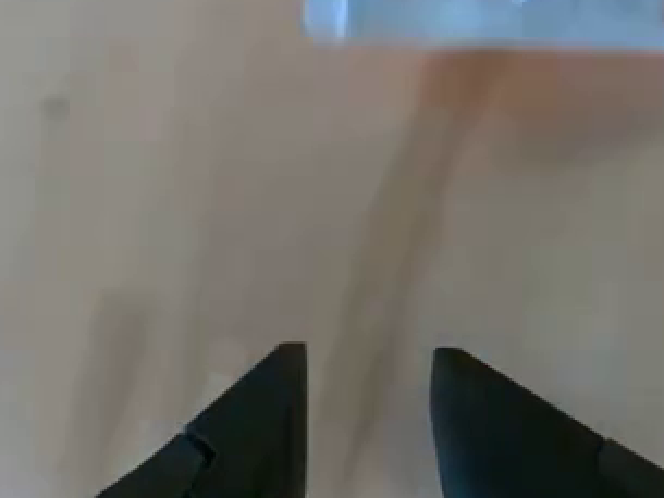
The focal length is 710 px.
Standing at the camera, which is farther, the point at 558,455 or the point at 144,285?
the point at 144,285

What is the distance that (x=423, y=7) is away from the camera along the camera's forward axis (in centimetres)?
10.0

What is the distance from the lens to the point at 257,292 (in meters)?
0.120

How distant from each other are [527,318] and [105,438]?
0.075 m

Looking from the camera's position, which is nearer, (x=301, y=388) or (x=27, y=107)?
(x=301, y=388)

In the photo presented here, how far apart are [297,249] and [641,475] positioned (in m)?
0.068

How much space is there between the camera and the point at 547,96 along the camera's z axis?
121 millimetres

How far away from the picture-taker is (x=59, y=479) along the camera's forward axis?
0.393ft

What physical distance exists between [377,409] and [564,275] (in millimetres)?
39

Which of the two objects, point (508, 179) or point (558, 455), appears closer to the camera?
point (558, 455)

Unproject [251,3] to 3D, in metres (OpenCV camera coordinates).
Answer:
(-0.014, -0.042, 0.121)

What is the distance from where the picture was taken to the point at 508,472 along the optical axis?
0.252 ft

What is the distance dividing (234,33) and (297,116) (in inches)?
0.70

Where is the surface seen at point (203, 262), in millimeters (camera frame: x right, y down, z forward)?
(-22, 2, 120)

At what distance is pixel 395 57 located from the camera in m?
0.121

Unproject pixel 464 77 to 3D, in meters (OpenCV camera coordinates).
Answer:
(0.023, -0.029, 0.121)

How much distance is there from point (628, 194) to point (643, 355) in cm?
2.8

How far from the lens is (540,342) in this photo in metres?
0.120

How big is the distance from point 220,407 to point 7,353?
0.192ft

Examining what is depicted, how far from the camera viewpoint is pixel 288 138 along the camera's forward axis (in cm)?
12.1

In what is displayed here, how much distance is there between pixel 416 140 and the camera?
12.1 cm
